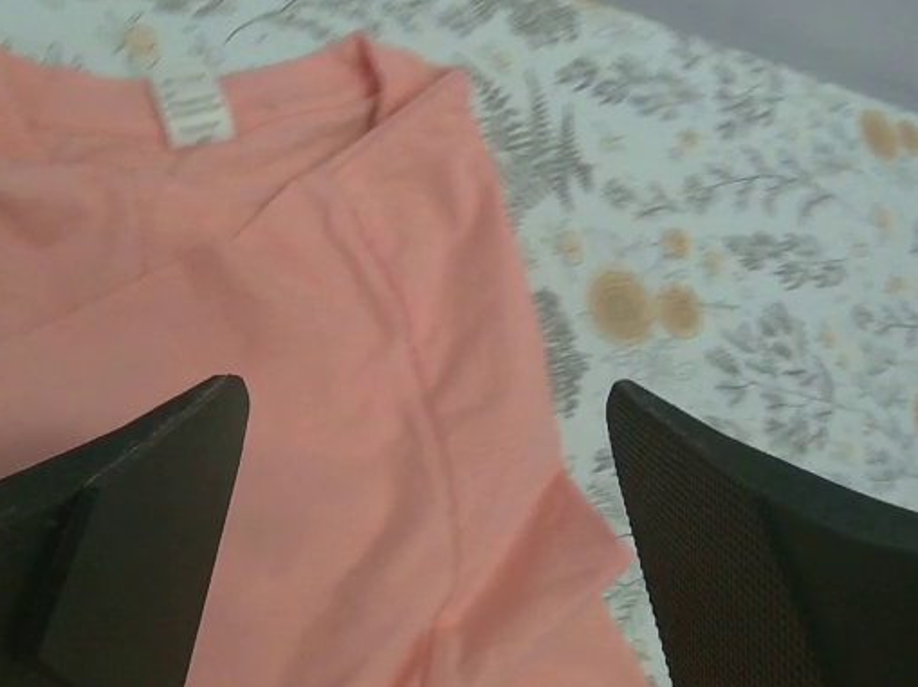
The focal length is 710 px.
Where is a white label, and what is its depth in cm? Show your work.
Position in the image: (186, 91)
Edges: (159, 110), (222, 97)
Apparent size = sqrt((222 - 159)^2 + (110 - 97)^2) = 64 px
True size: about 2.6 cm
Distance from the camera = focal length * true size / apparent size = 710 * 2.6 / 64 = 28.8 cm
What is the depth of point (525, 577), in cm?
30.4
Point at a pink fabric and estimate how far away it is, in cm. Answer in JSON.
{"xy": [415, 559], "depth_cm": 28.4}
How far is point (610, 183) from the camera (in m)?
0.376
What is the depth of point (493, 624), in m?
0.292
